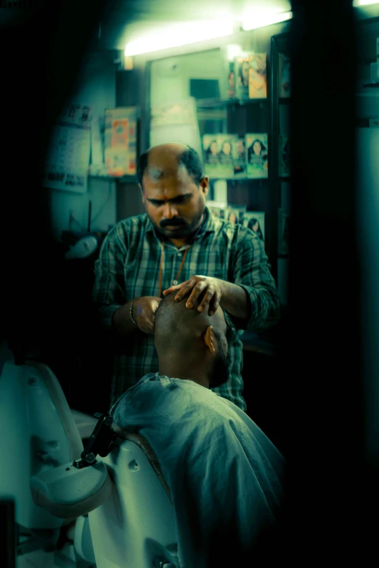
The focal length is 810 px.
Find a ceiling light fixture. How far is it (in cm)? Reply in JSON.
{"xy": [180, 35], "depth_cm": 406.0}
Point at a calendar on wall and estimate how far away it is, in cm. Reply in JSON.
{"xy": [70, 150], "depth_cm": 377.7}
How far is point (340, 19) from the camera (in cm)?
321.5
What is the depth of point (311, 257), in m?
3.33
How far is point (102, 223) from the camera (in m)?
3.95
